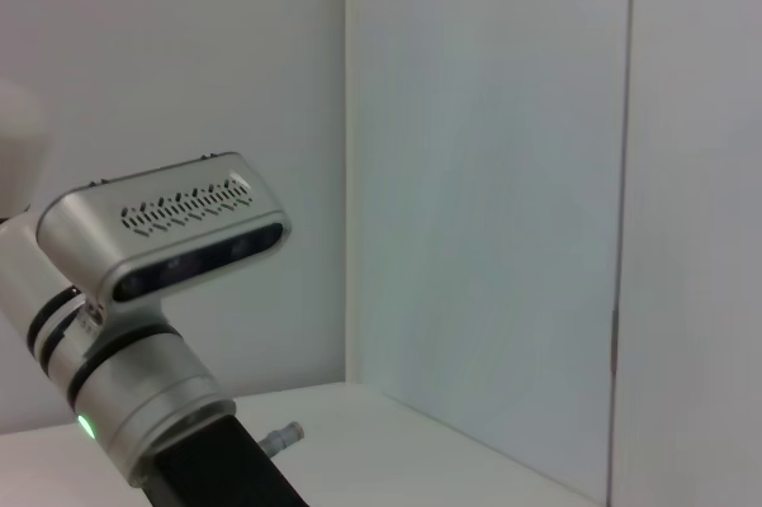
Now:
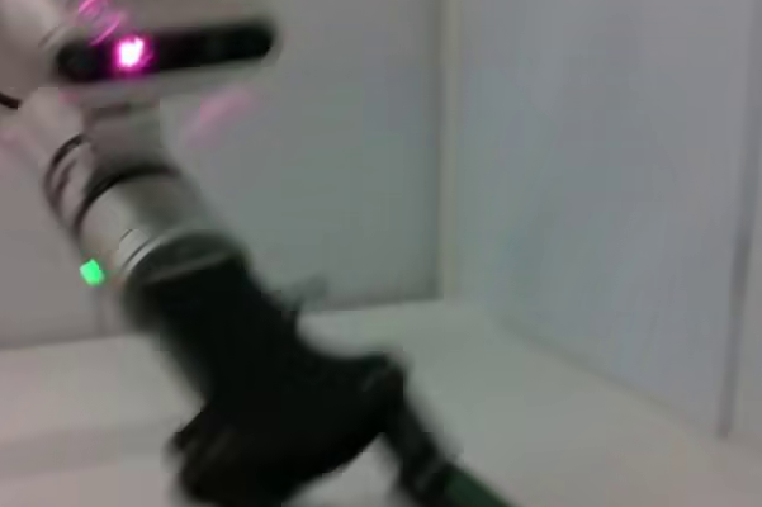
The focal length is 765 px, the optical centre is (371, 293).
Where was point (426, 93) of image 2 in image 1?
[333, 177]
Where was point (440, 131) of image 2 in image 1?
[348, 213]
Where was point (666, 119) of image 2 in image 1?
[550, 202]
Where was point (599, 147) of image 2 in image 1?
[493, 228]
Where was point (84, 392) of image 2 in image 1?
out of view
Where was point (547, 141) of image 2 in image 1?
[446, 222]
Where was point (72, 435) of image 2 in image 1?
out of view
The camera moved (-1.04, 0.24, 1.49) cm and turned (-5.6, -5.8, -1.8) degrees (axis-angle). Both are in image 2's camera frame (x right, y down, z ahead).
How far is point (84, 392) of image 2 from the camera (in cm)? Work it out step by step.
Same point in image 1: out of view, so can't triangulate
Estimated depth ≈ 62.0 cm
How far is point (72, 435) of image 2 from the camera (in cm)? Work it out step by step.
Same point in image 1: out of view, so can't triangulate
Estimated depth ≈ 54.7 cm
